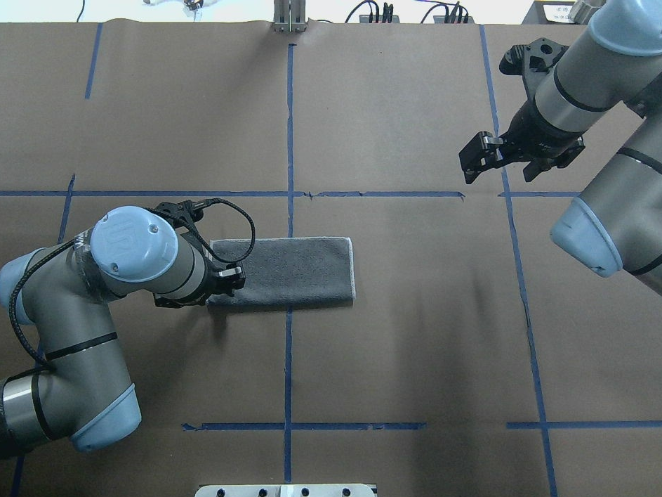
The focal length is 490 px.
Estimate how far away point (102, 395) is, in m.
0.512
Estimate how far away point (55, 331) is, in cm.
50.9
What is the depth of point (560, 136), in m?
0.565
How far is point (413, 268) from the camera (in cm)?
84.9
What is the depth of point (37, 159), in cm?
92.4
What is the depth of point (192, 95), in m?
0.976
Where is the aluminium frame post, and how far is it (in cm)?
(289, 15), 99.1 cm
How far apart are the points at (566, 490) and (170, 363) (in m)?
0.631
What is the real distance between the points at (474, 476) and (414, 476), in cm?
9.0
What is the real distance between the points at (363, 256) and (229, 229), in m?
0.241
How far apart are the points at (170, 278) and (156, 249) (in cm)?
6.3
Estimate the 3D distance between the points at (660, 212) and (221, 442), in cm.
63.0
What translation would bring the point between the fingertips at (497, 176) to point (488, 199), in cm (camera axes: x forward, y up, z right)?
17.0, -1.5, 5.1
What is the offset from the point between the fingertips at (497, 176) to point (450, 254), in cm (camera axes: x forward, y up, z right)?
13.5, -11.4, -2.9
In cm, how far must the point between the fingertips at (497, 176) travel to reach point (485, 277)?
19.9
